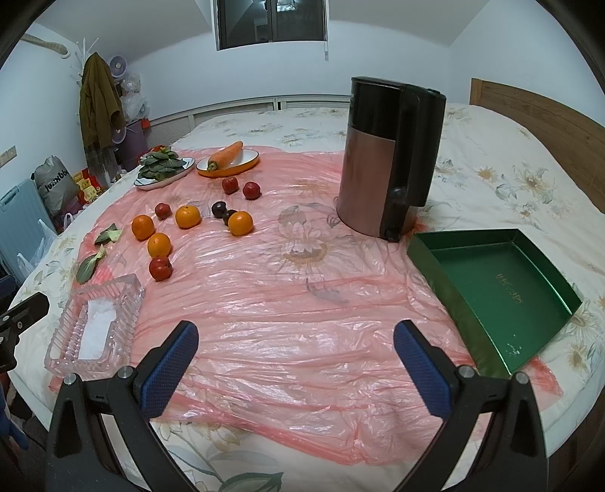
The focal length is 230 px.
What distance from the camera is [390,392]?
0.156m

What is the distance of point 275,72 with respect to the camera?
1511mm

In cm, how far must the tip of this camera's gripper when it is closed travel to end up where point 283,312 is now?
9.9

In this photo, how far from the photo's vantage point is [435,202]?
0.407 m

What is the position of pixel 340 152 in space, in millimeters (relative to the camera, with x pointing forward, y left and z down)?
(589, -122, -278)

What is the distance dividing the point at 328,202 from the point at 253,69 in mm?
1850

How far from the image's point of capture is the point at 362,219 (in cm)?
35.0

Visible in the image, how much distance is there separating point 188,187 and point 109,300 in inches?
12.47

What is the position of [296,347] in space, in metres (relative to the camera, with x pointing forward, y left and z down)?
(0.193, 0.000, 0.082)

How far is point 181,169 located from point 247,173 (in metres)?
0.202

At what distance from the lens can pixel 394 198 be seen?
288mm

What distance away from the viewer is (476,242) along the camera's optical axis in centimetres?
30.7

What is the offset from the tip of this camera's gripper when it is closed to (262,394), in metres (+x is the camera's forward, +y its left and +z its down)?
(0.031, 0.027, 0.075)

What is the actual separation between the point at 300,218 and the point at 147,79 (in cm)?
237.3

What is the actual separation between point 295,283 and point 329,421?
0.152m

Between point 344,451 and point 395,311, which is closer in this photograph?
point 344,451

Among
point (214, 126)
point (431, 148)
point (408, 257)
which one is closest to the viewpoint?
point (431, 148)

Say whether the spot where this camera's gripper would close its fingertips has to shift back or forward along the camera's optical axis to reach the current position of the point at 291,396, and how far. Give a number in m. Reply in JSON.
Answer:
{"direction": "forward", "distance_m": 0.031}

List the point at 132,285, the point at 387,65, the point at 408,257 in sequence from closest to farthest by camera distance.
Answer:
the point at 132,285 < the point at 408,257 < the point at 387,65

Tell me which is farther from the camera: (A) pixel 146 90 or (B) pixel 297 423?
(A) pixel 146 90

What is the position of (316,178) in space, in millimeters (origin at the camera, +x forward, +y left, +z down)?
(475, -44, -161)

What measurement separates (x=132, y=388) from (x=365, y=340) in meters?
0.186

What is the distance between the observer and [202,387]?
161 mm

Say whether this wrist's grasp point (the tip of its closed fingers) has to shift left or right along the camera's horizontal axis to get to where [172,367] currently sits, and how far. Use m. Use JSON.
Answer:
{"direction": "left", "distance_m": 0.049}

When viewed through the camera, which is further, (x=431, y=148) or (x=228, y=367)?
(x=431, y=148)

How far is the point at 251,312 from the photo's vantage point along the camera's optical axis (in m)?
0.226

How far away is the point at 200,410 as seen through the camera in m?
0.145
